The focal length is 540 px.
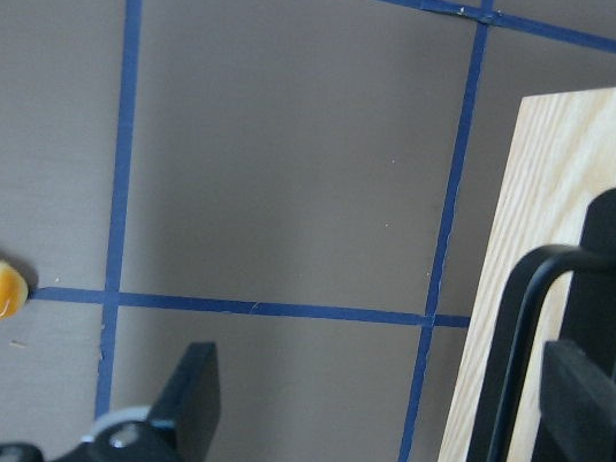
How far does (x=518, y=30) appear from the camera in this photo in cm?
39.1

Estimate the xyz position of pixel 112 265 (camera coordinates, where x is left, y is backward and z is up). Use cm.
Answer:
(13.4, -37.8, -2.4)

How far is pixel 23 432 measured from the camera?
0.391 metres

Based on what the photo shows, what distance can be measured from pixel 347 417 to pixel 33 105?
317mm

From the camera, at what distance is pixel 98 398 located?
39.5 cm

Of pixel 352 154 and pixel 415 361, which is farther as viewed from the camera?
pixel 415 361

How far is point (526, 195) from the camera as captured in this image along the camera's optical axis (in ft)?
0.773

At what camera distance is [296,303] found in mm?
404

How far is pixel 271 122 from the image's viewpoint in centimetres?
37.6

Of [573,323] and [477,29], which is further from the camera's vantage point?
[477,29]

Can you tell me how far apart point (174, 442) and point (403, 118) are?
0.322 m

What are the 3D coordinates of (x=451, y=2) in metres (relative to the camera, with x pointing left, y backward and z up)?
(-0.103, -0.380, 0.164)

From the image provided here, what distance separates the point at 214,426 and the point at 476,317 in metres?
0.164

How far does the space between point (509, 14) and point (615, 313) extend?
0.966 feet

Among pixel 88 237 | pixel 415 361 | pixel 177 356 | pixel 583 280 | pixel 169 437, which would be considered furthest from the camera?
pixel 415 361

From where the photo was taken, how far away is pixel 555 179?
21.7 cm

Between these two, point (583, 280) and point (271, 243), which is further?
point (271, 243)

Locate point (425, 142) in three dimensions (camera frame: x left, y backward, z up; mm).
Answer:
(-87, -396, 66)

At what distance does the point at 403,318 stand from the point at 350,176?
0.394ft

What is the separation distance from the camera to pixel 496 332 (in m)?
0.166

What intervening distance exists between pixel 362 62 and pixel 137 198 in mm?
182

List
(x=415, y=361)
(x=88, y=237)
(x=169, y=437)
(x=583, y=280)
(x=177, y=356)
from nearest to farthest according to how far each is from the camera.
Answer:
(x=169, y=437)
(x=583, y=280)
(x=88, y=237)
(x=177, y=356)
(x=415, y=361)

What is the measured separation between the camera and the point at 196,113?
1.206ft
